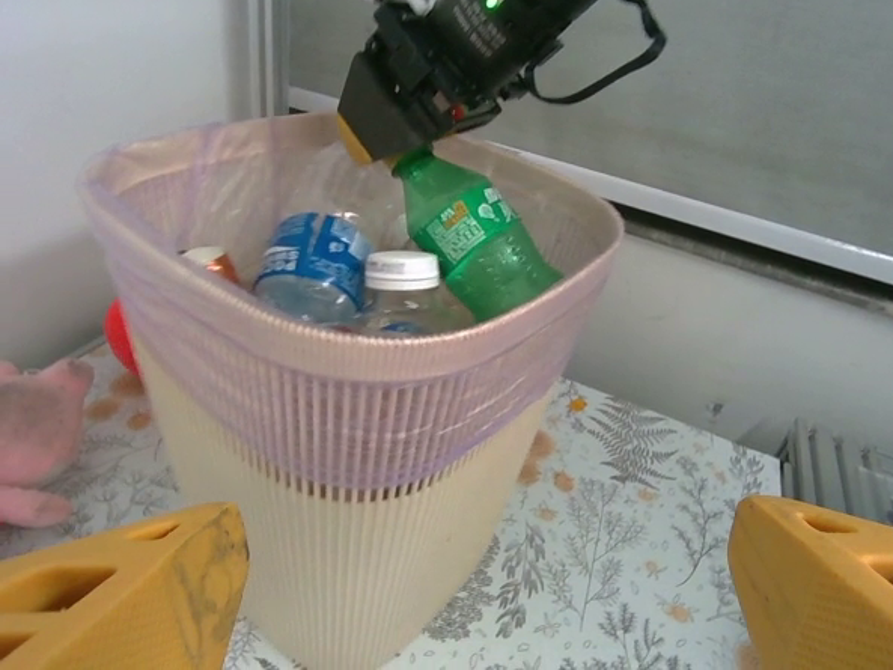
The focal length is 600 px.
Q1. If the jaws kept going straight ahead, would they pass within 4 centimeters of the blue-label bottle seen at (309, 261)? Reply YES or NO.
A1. NO

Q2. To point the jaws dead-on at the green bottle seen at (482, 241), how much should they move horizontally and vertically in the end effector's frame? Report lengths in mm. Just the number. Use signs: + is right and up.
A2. [-1, -41]

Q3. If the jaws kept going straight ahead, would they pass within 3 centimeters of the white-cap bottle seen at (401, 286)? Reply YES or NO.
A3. NO

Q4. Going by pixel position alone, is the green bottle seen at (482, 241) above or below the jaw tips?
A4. above

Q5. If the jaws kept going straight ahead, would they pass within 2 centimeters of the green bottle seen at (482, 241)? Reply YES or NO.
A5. NO

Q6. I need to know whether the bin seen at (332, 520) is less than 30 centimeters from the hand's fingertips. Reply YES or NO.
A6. YES

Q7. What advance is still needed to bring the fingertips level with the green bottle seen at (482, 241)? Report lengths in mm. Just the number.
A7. 260

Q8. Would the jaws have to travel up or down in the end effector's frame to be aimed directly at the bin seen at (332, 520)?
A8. down

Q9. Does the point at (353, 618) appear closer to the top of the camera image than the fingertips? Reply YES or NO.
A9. NO

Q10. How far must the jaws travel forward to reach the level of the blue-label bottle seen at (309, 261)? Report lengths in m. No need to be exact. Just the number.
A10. 0.24

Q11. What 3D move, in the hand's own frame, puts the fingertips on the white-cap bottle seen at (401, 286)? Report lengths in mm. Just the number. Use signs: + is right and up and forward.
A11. [-45, -56, 228]

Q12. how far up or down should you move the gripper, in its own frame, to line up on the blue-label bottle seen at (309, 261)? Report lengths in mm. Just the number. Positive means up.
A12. -46

